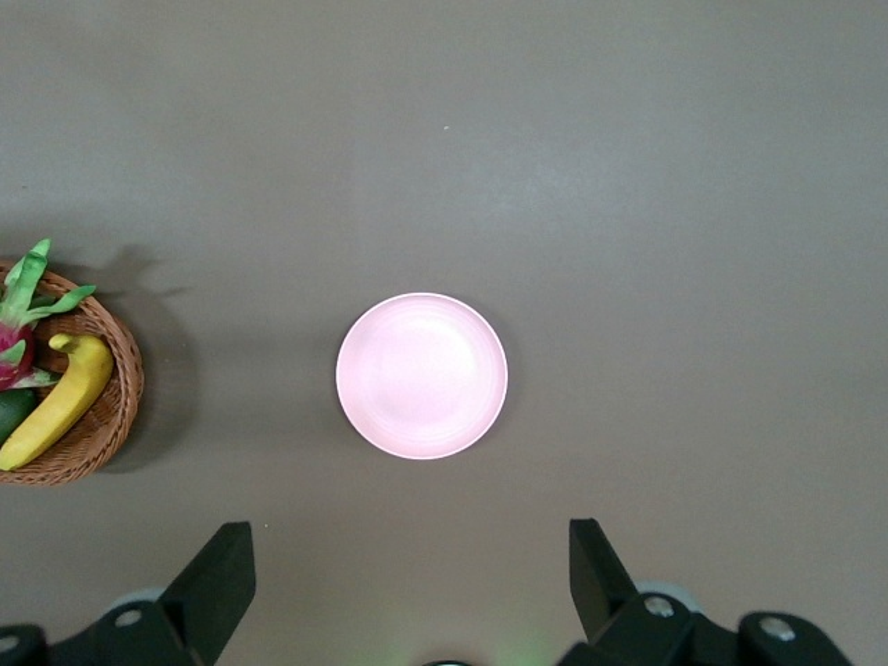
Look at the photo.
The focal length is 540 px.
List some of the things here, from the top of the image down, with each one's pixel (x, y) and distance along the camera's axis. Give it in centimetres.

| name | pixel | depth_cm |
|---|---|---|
| red dragon fruit | [21, 308] | 53.7 |
| yellow banana | [90, 362] | 56.9 |
| pink plate | [419, 375] | 63.4 |
| green avocado | [15, 404] | 58.8 |
| brown wicker basket | [93, 440] | 61.9 |

